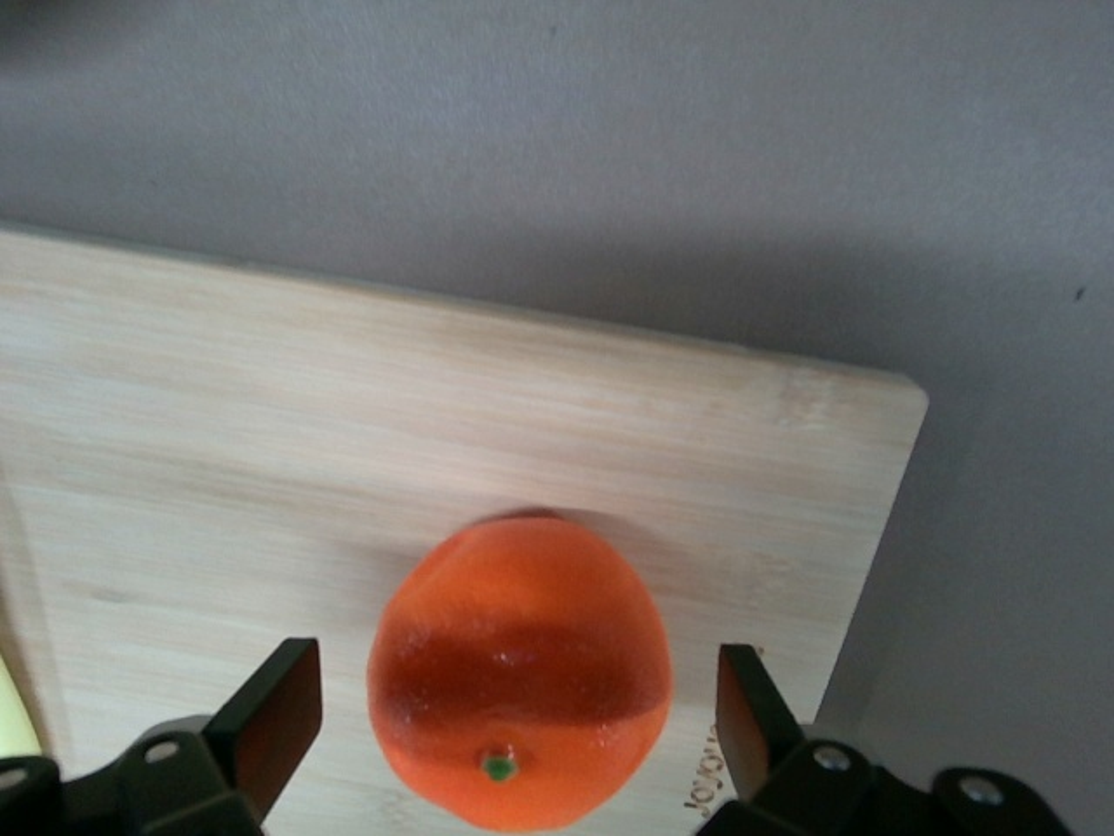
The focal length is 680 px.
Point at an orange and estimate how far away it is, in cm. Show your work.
Pixel: (519, 671)
Endpoints: (408, 786), (628, 566)
Size in the image = √((628 − 408)² + (786 − 566)²) = 311 px
Physical size ≈ 7.3 cm
Depth = focal length × physical size / size in the image = 680 × 7.3 / 311 = 16.0 cm
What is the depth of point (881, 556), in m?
0.202
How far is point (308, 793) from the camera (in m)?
0.232
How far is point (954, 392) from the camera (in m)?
0.185
